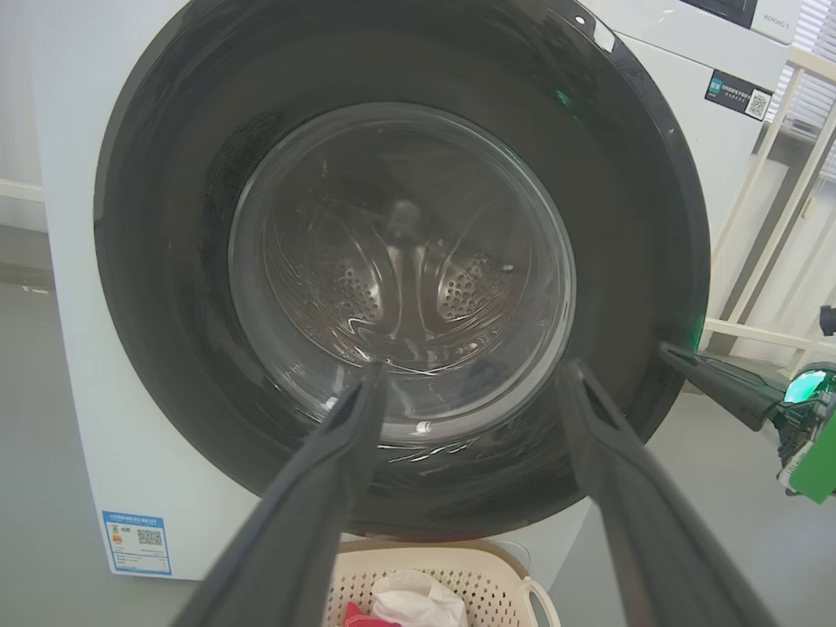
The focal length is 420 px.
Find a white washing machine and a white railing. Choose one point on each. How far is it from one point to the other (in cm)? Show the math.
White washing machine: at (399, 181), depth ≈ 39.2 cm
White railing: at (809, 340), depth ≈ 151.3 cm
Difference in the image plane ≈ 131.8 cm
Depth difference = 151.3 − 39.2 = 112.1 cm
Total distance = √(difference in the image plane² + depth difference²) = √(131.8² + 112.1²) = 173.0 cm
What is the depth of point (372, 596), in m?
0.53
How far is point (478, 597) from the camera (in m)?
0.55
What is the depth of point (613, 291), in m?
0.38
